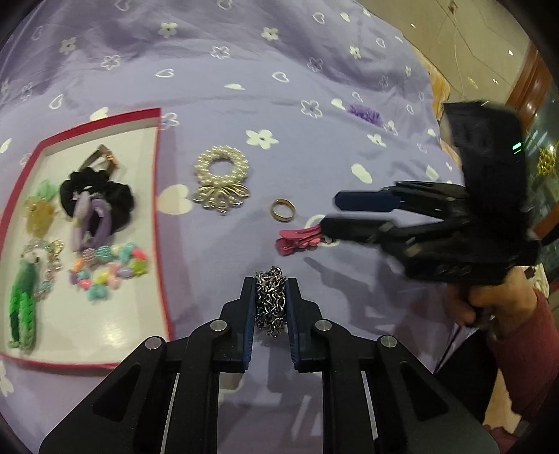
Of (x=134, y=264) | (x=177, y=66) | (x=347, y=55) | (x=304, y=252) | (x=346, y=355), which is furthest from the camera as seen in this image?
(x=347, y=55)

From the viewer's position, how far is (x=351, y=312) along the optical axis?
0.155 metres

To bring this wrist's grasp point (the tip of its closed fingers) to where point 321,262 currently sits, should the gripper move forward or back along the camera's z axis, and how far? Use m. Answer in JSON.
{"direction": "forward", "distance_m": 0.048}

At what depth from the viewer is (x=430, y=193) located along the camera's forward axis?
0.148 m

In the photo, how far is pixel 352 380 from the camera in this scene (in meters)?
0.050

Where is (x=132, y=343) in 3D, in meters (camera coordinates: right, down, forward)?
(-0.093, 0.077, 0.109)

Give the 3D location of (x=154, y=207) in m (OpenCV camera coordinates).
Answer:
(-0.087, -0.017, 0.146)

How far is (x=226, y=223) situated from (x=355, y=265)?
11.9 centimetres

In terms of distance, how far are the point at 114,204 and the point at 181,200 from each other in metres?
0.063

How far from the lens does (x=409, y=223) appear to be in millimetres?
243

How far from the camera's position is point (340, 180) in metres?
0.256

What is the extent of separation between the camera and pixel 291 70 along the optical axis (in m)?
0.409

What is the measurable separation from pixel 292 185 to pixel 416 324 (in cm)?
19.4

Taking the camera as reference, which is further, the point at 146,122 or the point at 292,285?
the point at 146,122

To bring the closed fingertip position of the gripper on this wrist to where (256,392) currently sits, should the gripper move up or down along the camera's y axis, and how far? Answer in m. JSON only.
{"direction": "down", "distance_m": 0.060}

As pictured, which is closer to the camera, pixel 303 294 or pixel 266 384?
pixel 266 384

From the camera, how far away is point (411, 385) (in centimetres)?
4.6

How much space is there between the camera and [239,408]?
92mm

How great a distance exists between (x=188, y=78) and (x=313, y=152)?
0.268 metres

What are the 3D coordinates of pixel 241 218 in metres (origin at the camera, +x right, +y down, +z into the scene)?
(-0.025, -0.010, 0.188)

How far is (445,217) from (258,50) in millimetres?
511

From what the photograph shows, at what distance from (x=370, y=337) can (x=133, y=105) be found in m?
0.430

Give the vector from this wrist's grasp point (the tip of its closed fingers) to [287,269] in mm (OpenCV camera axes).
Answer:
(14, -4, 38)

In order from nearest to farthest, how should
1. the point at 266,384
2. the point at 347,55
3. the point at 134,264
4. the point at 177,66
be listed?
the point at 266,384 < the point at 134,264 < the point at 177,66 < the point at 347,55

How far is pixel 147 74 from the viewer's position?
278mm

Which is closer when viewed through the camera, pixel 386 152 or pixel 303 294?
pixel 303 294

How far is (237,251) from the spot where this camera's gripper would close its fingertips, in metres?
0.049
